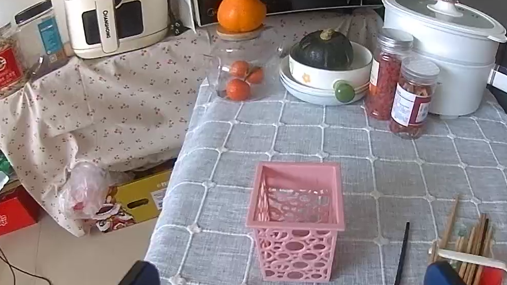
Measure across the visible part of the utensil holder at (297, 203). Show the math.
True size ~ 11.5 cm
Opposite edges: (294, 280), (296, 162)
Size in pixels = sqrt((296 - 294)**2 + (280 - 162)**2) = 118 px
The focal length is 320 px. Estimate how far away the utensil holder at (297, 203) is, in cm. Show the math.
Depth = focal length * true size / size in pixels = 320 * 11.5 / 118 = 31.2 cm
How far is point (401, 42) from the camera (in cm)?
41.1
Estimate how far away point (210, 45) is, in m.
0.61
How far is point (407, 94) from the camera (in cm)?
42.5
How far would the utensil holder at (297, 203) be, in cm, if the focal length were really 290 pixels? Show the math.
Depth = focal length * true size / size in pixels = 290 * 11.5 / 118 = 28.3 cm
